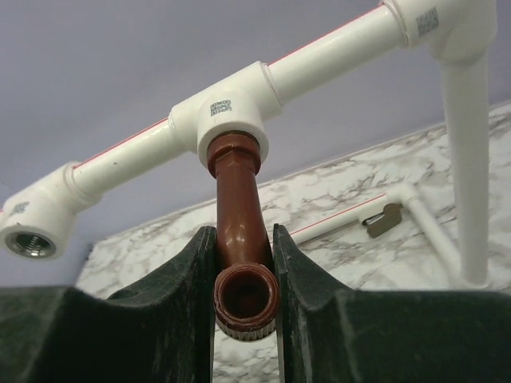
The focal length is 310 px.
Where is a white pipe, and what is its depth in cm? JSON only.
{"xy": [373, 33], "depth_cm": 15.4}
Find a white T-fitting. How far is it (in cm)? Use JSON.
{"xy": [229, 111], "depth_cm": 15.1}
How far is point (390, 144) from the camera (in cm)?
64.5
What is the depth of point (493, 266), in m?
0.408
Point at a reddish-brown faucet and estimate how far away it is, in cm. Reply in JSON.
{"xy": [247, 298], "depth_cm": 10.6}
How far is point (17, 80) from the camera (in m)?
0.588
